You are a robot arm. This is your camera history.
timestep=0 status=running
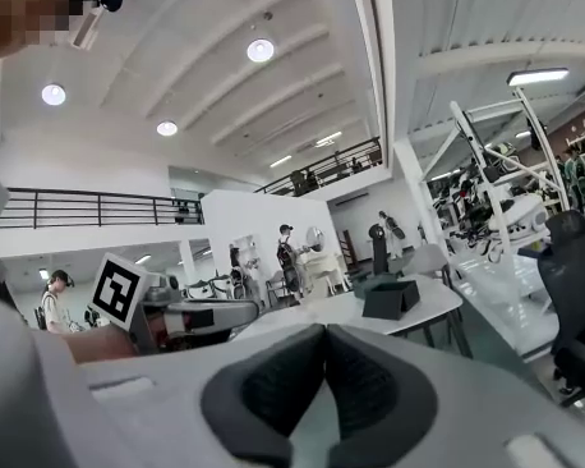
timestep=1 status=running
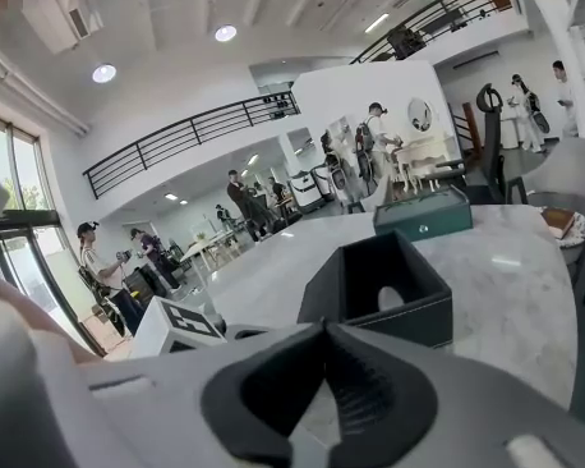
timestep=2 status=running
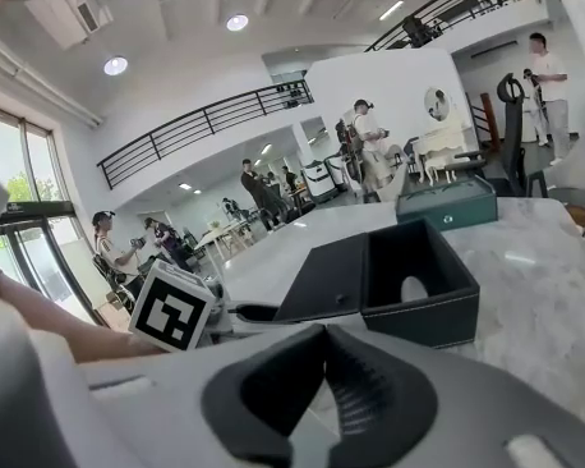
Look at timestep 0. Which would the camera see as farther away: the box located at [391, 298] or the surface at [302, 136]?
the surface at [302, 136]
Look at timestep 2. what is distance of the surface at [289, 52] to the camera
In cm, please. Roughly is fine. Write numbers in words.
five hundred eight centimetres
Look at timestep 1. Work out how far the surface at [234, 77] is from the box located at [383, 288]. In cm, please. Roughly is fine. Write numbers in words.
six hundred ninety-eight centimetres
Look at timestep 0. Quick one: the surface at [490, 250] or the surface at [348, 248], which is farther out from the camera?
the surface at [348, 248]
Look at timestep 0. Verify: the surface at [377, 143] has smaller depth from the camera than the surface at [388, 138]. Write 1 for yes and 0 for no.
0
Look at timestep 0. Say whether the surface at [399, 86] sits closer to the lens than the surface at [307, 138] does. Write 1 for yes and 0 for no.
1
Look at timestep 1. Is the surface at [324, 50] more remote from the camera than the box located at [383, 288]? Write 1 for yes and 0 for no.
1
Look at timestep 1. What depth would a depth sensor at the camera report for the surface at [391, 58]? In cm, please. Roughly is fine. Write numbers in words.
three hundred fifty-nine centimetres
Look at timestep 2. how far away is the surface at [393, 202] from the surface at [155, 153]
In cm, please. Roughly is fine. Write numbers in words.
five hundred seventy-six centimetres
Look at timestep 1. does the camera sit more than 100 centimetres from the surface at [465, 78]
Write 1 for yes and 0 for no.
1
